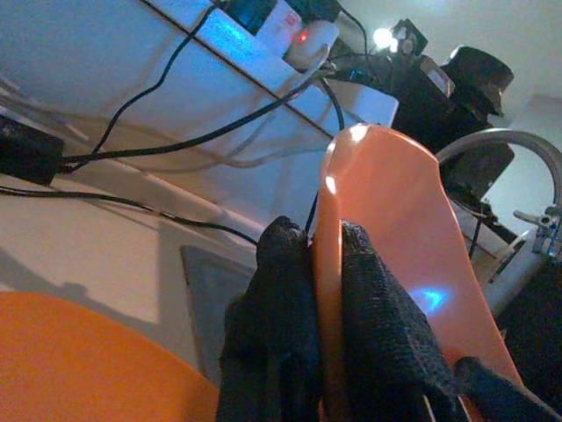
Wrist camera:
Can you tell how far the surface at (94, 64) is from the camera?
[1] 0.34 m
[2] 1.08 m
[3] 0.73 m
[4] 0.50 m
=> 1
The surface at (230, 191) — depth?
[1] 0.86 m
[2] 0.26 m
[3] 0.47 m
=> 3
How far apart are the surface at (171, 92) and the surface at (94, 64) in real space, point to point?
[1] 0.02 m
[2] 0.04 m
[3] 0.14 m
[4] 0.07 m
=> 4
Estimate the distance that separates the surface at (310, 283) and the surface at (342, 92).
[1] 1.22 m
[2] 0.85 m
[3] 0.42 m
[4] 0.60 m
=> 3
